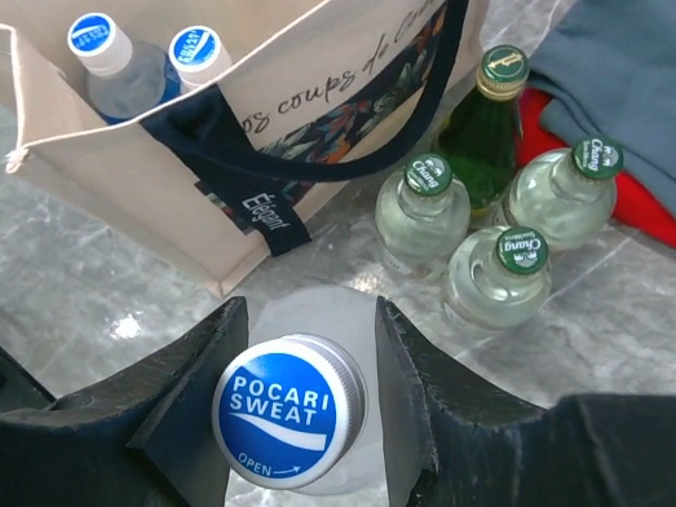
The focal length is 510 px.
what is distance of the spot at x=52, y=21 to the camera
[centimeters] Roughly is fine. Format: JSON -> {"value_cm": 30}
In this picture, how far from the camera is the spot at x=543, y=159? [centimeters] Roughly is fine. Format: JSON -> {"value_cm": 33}
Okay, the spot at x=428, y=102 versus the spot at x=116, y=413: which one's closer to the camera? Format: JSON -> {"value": "spot at x=116, y=413"}
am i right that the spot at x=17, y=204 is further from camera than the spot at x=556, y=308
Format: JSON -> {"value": true}
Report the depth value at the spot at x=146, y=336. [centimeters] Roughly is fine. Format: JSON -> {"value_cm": 46}
